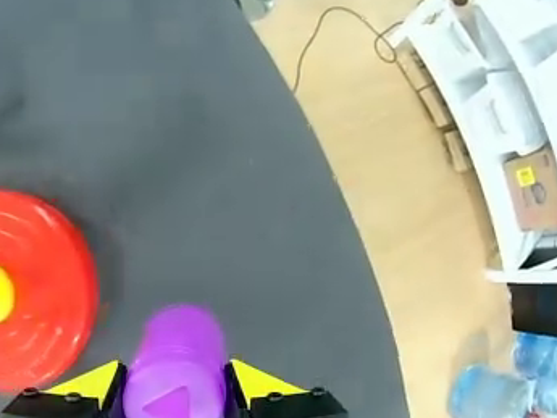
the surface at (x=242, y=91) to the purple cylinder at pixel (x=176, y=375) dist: 10.7 inches.
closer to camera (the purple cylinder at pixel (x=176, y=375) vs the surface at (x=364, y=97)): The purple cylinder at pixel (x=176, y=375).
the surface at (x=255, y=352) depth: 10.6 inches.
